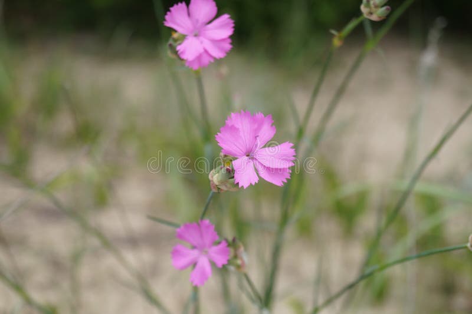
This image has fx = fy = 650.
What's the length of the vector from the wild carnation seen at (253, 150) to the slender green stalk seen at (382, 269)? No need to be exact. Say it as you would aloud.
Six centimetres
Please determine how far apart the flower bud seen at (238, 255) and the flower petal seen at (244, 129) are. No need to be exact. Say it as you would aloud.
Five centimetres
